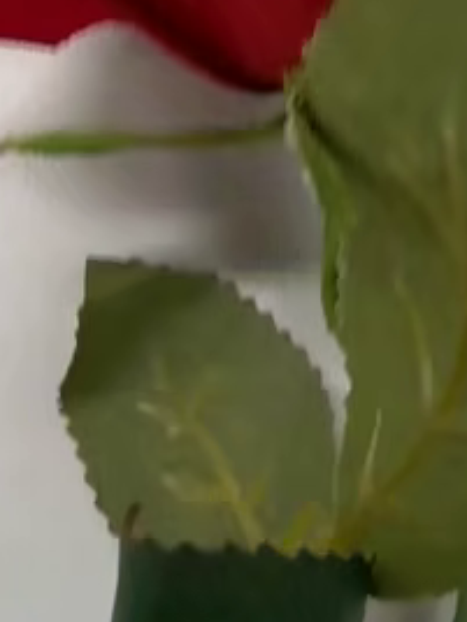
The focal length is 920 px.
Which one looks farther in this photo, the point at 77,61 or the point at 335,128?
the point at 77,61

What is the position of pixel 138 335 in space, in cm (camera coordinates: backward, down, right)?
(-11.5, 0.3, -1.2)

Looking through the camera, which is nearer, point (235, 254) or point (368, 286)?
point (368, 286)

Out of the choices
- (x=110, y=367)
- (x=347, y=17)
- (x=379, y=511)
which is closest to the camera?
(x=347, y=17)

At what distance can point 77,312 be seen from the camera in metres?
0.117

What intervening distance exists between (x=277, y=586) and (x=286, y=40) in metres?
0.048

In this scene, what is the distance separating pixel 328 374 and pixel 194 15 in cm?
5.3

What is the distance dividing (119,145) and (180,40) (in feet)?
0.103

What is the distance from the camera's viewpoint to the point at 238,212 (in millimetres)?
120

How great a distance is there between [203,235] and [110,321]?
16 millimetres

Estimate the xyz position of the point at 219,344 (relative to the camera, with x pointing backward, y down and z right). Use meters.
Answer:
(-0.115, 0.004, -0.002)

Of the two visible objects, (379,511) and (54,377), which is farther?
(54,377)

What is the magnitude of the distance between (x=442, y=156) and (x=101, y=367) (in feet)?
0.202

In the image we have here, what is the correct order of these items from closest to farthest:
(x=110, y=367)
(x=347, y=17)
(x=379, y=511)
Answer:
(x=347, y=17) < (x=379, y=511) < (x=110, y=367)

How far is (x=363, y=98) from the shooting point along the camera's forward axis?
6.8cm

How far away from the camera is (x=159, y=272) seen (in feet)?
0.380

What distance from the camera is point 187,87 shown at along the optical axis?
0.393 feet

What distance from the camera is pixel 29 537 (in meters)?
0.116

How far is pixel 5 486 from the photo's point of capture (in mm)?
116

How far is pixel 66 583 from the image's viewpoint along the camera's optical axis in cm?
11.6

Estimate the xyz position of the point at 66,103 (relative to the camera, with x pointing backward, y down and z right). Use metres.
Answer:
(-0.118, -0.027, -0.021)

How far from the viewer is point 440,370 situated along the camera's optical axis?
0.077m
